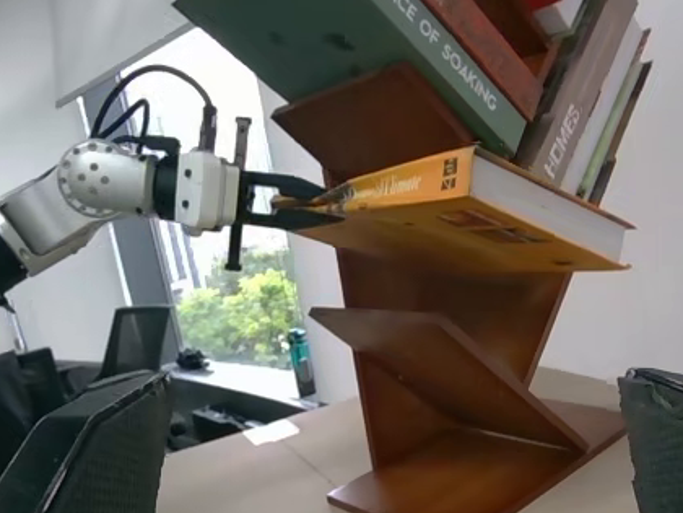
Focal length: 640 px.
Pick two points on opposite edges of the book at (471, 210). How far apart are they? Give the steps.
Real span ≈ 24.1 cm
Edge pixels: (275, 198), (618, 219)
Span in the image = sqrt((618 - 275)^2 + (219 - 198)^2) = 344 px
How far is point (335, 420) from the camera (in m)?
0.823
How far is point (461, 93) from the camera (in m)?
0.415
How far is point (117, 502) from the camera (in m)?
0.077
